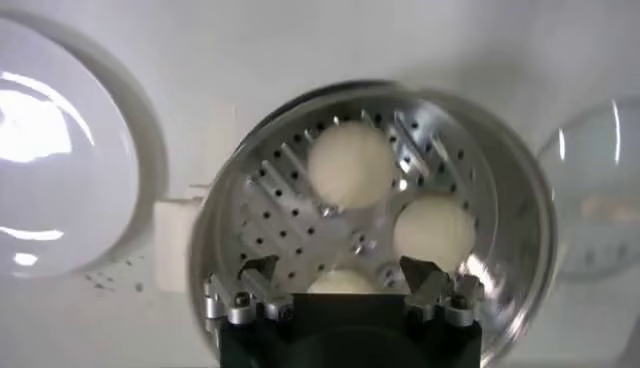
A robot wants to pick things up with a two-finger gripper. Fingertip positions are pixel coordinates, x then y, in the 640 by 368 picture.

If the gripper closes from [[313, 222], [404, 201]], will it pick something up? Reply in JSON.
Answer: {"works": false, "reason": "slips"}

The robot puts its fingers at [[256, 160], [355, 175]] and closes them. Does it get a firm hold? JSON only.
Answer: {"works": false, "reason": "finger_hits_object"}

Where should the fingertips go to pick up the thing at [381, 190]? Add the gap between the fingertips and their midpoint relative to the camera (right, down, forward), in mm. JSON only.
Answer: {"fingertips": [[307, 190], [395, 135]], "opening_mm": 90, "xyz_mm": [24, -19, 287]}

